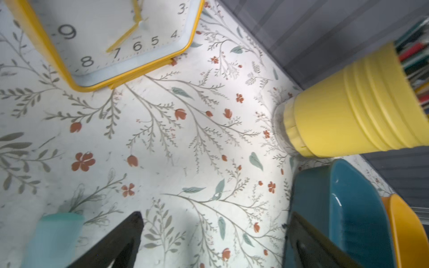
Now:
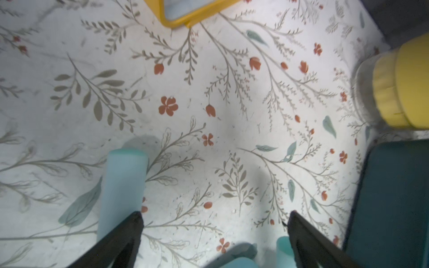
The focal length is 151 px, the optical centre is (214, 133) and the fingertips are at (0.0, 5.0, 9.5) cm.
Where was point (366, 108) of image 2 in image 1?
[287, 142]
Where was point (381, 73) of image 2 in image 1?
[287, 115]
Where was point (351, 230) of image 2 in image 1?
[285, 258]
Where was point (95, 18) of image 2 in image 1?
[5, 86]
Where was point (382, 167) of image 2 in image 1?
[302, 193]
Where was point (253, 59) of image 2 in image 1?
[178, 111]
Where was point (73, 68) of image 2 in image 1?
out of view
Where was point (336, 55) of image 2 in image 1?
[257, 102]
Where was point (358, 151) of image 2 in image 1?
[285, 179]
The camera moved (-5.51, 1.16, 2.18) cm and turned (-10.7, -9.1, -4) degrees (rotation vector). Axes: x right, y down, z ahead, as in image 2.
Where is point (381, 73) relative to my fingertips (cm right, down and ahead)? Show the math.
Same point in image 1: (287, 115)
Lens distortion: small
Without the rotation = (287, 115) rotated by (10.7, 9.1, 4) degrees = (326, 89)
Shift in x = 326 − 381 = -55 px
Pixels from centre = 326 − 214 = 112 px
Depth = (focal length × move right − pixels from centre × move ahead) ÷ shift = (151 × (-5.51) − 112 × 2.18) ÷ (-55) = (-832.01 − 244.16) ÷ (-55) = -1076.17 ÷ (-55) = 19.6 cm
Right of the camera ≈ 21.9 cm
Down from the camera ≈ -7.4 cm
From the fingertips = (right, down, depth) − fingertips = (21.9, -7.4, 19.6) − (0.0, 5.0, 9.5) = (21.9, -12.4, 10.1) cm
Between the fingers? no
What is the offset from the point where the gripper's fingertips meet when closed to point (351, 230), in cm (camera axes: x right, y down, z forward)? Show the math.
Same point in image 1: (285, 258)
Lens distortion: small
Without the rotation = (285, 258) rotated by (10.7, 9.1, 4) degrees = (297, 229)
Shift in x = 297 − 351 = -54 px
Pixels from centre = 297 − 214 = 83 px
Depth = (focal length × move right − pixels from centre × move ahead) ÷ shift = (151 × (-5.51) − 83 × 2.18) ÷ (-54) = (-832.01 − 180.94) ÷ (-54) = -1012.95 ÷ (-54) = 18.8 cm
Right of the camera ≈ 17.2 cm
Down from the camera ≈ 11.4 cm
From the fingertips = (right, down, depth) − fingertips = (17.2, 11.4, 18.8) − (0.0, 5.0, 9.5) = (17.2, 6.4, 9.3) cm
Between the fingers? no
